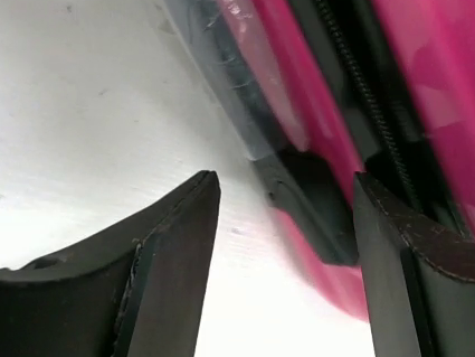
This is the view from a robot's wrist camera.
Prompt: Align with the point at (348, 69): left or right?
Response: right

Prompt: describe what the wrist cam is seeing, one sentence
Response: Two dark gripper fingers reach in from the bottom toward a bright pink object with black and clear strips, resting on a whitish surface.

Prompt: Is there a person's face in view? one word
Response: No

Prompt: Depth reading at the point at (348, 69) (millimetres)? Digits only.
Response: 153

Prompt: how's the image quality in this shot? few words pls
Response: Soft and blurry, bright background

